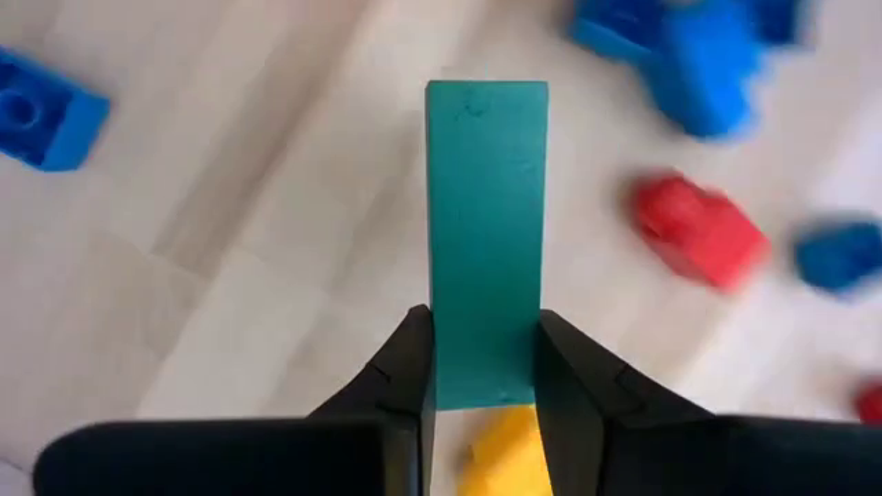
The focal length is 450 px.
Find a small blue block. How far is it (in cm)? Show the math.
Position in the image: (53, 112)
Edge pixels: (17, 157), (56, 75)
Apparent size = sqrt((56 - 17)^2 + (157 - 75)^2) = 91 px
Actual size ≈ 3.2 cm
Distance from the camera = focal length * actual size / apparent size = 450 * 3.2 / 91 = 15.8 cm
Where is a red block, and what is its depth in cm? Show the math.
Position in the image: (696, 229)
Edge pixels: (663, 259), (724, 197)
Apparent size = sqrt((724 - 663)^2 + (259 - 197)^2) = 87 px
Actual size ≈ 3.9 cm
Distance from the camera = focal length * actual size / apparent size = 450 * 3.9 / 87 = 20.2 cm
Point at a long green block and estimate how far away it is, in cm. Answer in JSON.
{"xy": [488, 115], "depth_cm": 8.2}
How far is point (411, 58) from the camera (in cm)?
18.9
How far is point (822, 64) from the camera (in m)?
0.223
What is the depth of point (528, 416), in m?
0.207
